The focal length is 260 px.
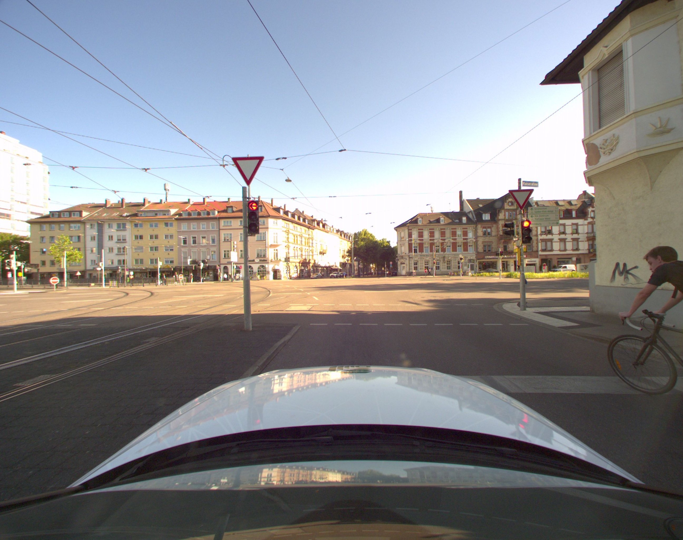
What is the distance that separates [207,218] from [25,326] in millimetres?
56734

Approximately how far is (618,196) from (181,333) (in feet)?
38.5

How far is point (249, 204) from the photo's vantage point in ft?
20.5

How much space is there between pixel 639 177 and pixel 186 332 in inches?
459

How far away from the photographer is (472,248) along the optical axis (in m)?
57.9

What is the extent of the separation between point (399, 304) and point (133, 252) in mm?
69837

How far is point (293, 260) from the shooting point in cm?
6466

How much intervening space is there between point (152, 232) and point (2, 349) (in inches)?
2606

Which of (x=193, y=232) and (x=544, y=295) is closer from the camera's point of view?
(x=544, y=295)

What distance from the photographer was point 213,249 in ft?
191

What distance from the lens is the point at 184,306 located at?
435 inches

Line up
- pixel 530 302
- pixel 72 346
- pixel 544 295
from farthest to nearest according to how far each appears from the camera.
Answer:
pixel 544 295, pixel 530 302, pixel 72 346

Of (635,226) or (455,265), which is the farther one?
(455,265)

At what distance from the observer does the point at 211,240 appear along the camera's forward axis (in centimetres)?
5874

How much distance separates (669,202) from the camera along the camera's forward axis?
5.80 m

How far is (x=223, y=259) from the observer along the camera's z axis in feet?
191

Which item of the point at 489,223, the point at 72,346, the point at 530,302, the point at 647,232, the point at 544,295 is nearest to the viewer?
the point at 72,346

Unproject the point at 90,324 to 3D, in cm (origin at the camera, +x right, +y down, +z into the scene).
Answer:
(-740, 160, 738)

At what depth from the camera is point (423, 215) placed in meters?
61.6

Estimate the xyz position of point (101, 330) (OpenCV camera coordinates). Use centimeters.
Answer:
(-618, 155, 646)

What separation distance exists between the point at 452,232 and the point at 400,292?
47.6 m

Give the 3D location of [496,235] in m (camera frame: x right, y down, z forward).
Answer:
(33.54, -7.29, 57.14)
